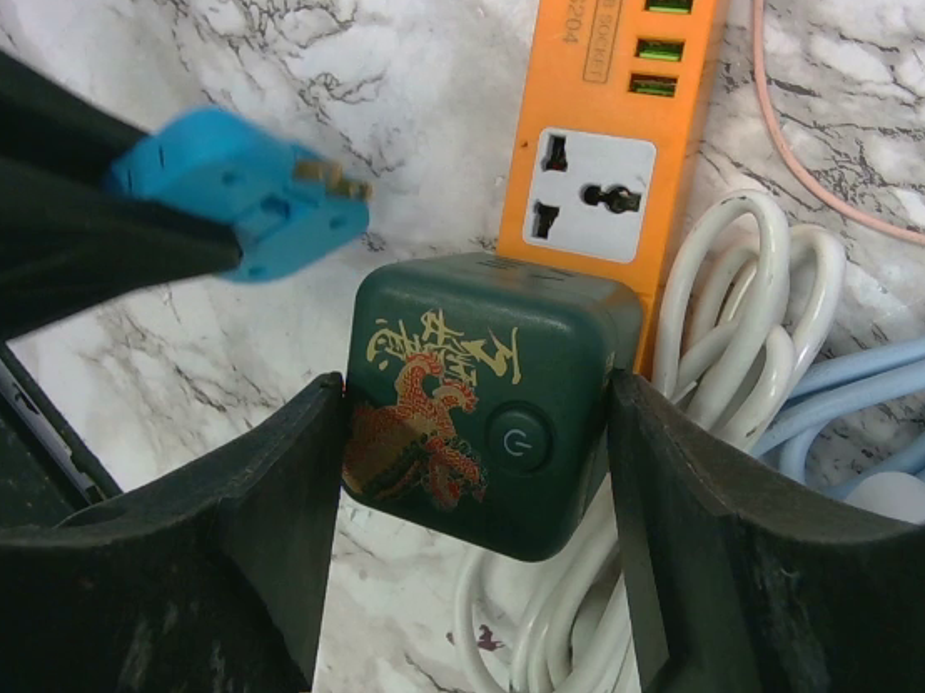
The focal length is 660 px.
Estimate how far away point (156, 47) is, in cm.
26.6
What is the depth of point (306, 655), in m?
0.103
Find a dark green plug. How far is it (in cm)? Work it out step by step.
Location: (485, 356)
Edges: (350, 366), (601, 429)
Apparent size = √((601 - 350)² + (429 - 366)²) = 259 px
True size ≈ 5.5 cm
Depth = focal length × true size / apparent size = 660 × 5.5 / 259 = 14.0 cm
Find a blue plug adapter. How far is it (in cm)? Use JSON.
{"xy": [214, 166], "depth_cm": 16.3}
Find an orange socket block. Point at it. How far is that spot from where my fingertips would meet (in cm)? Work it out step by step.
Where the fingertips would meet: at (492, 389), depth ≈ 14.9 cm
Orange socket block: at (633, 10), depth ≈ 17.6 cm
Ahead = object depth - fingertip depth = 17.6 - 14.9 = 2.7 cm
Right of the fingertips ≈ 3.7 cm
Down from the fingertips ≈ -9.9 cm
Straight-line distance = √(ahead² + right² + down²) = √(2.7² + 3.7² + (-9.9)²) = 10.9 cm
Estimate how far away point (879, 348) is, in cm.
17.9
